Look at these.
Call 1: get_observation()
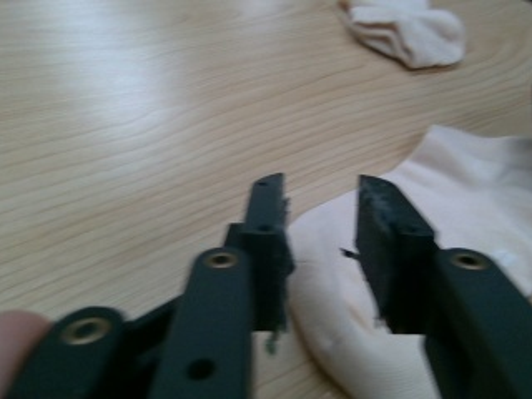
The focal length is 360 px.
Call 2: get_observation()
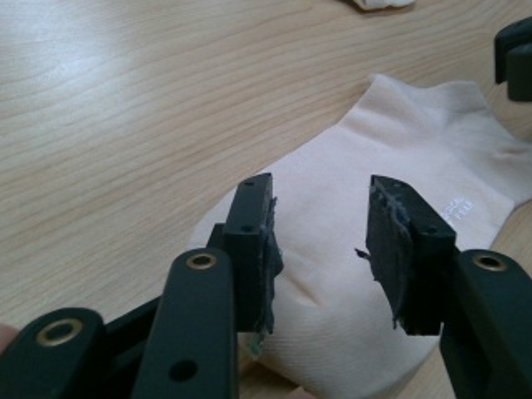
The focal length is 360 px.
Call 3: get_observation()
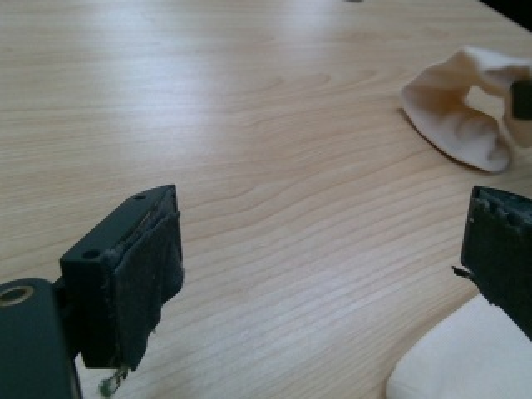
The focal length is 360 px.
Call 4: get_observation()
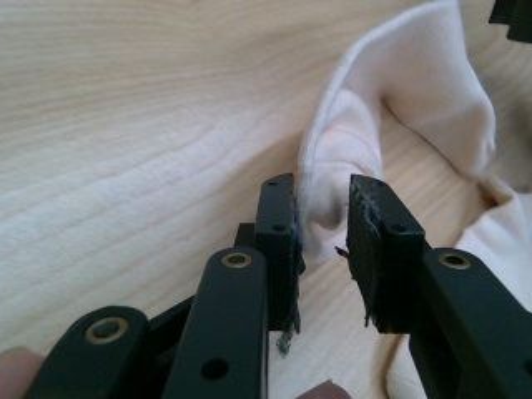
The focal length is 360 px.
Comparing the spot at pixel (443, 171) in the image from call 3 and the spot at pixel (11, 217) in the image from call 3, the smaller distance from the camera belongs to the spot at pixel (11, 217) in the image from call 3.
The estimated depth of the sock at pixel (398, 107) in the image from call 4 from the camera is 0.17 m.
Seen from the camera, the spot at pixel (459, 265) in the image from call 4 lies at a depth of 0.07 m.
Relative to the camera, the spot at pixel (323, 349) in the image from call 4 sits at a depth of 0.12 m.
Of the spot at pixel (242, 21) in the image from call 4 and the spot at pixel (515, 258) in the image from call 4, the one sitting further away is the spot at pixel (515, 258) in the image from call 4.
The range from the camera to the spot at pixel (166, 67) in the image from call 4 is 0.12 m.
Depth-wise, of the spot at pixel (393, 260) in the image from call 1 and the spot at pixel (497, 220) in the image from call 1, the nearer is the spot at pixel (393, 260) in the image from call 1.
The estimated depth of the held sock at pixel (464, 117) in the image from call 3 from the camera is 0.26 m.
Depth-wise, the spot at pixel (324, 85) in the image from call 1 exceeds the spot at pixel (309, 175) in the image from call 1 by 0.05 m.
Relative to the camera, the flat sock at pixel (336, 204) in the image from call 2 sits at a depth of 0.13 m.
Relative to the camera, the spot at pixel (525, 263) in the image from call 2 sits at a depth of 0.14 m.
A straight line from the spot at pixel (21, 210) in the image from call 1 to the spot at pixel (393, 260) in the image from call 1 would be 0.13 m long.
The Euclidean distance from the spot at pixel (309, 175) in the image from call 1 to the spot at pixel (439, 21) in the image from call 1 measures 0.20 m.
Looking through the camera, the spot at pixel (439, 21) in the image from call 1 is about 0.27 m away.
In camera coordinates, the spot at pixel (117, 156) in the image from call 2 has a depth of 0.13 m.
